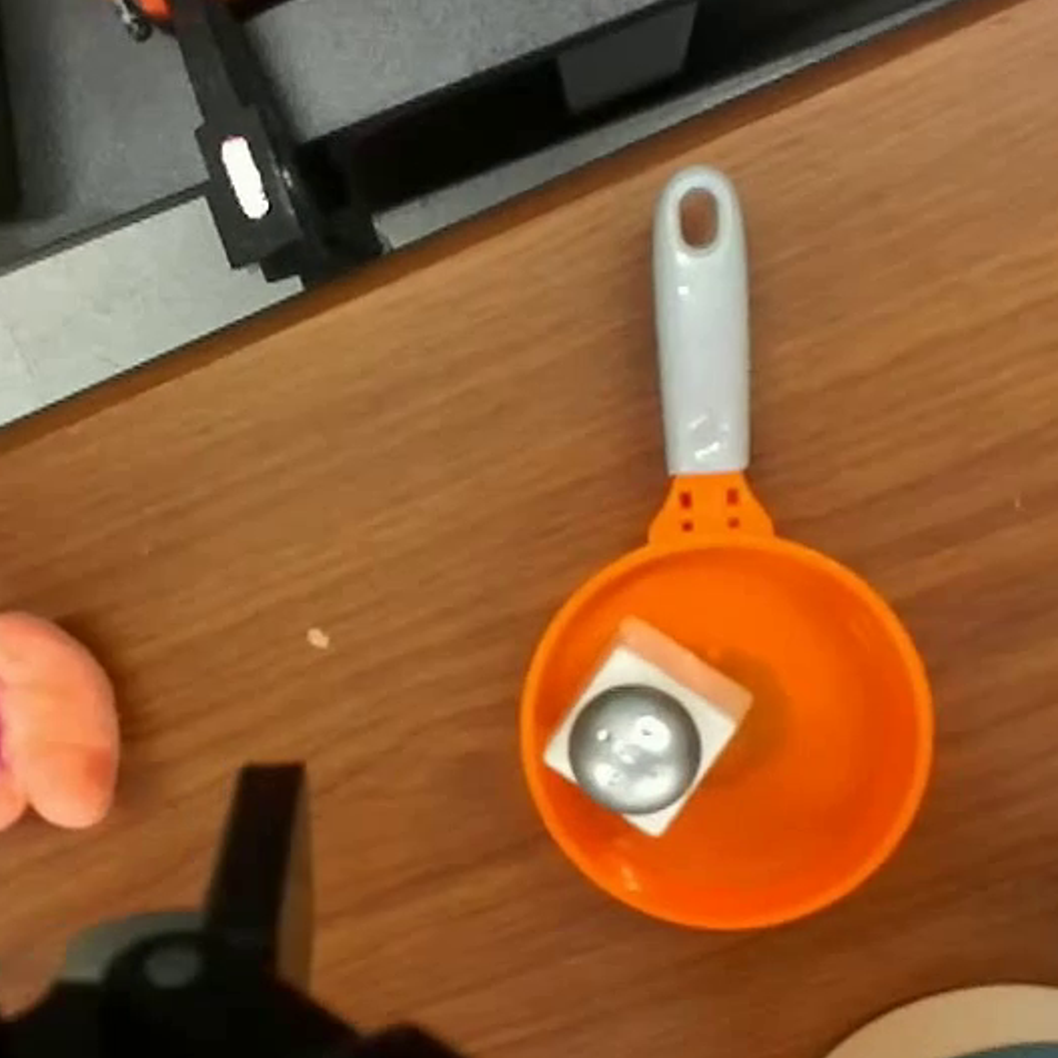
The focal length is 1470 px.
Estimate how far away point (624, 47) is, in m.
0.872
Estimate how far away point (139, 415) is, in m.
0.358
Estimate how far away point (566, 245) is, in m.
0.337
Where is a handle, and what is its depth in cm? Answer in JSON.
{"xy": [704, 337], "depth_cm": 30.9}
